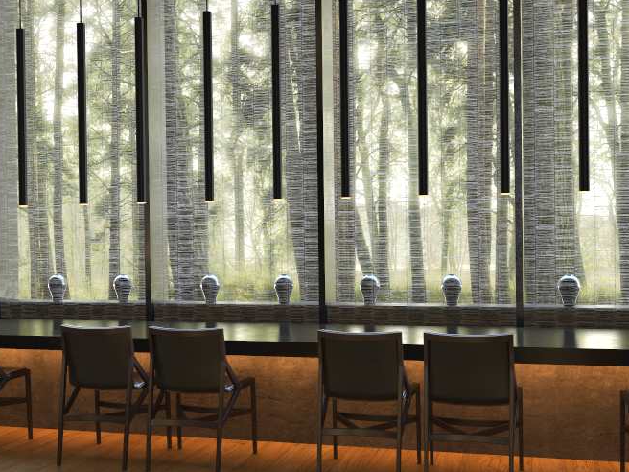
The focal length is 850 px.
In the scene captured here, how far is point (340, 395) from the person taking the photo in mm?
4658

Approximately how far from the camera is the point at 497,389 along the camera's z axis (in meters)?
4.43

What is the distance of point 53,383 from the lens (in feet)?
19.4

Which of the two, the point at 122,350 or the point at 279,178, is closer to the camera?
the point at 122,350

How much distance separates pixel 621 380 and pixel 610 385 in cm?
7

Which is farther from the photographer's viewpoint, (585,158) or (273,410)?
(273,410)

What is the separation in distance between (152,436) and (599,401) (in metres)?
2.87

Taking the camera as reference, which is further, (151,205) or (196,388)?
(151,205)

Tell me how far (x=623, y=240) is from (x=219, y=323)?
118 inches

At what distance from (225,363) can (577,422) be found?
2099mm

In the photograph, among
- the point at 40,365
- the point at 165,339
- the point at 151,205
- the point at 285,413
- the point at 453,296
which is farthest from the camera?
the point at 151,205

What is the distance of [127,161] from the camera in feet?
70.2

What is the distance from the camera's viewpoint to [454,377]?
4469 mm

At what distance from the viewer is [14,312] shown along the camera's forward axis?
7.45 meters

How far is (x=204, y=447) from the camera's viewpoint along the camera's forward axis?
5372 millimetres

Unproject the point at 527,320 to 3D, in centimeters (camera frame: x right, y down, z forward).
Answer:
(158, 63, 633)

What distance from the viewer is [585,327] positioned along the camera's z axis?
622 cm

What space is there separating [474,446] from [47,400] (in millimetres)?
2959

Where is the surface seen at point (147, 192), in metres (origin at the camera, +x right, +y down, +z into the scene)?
(-1.39, -0.36, 7.05)

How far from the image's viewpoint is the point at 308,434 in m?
5.45

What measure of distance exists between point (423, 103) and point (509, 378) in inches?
71.8

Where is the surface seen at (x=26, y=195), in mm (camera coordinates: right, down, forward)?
(-2060, -291, 6022)

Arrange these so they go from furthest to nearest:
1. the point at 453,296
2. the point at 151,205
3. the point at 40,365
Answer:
1. the point at 151,205
2. the point at 453,296
3. the point at 40,365
